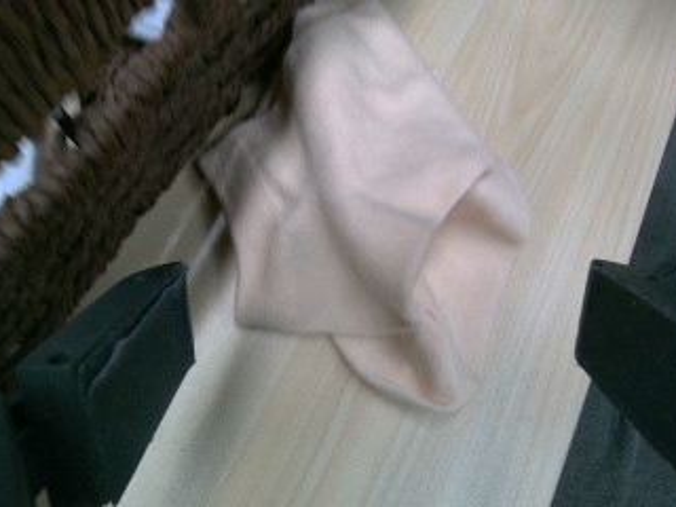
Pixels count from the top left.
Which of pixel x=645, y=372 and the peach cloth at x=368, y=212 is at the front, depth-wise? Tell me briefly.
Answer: Pixel x=645, y=372.
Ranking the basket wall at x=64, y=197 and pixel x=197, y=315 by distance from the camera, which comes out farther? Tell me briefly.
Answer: Pixel x=197, y=315 is the farther one.
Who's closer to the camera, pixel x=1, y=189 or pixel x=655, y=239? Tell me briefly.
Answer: It looks like pixel x=1, y=189 is nearer.
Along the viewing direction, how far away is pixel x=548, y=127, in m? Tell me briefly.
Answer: Around 0.202 meters.
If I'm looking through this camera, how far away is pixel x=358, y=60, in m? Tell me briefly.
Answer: Roughly 0.157 meters.
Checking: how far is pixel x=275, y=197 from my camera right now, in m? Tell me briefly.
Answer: It's about 0.155 meters away.
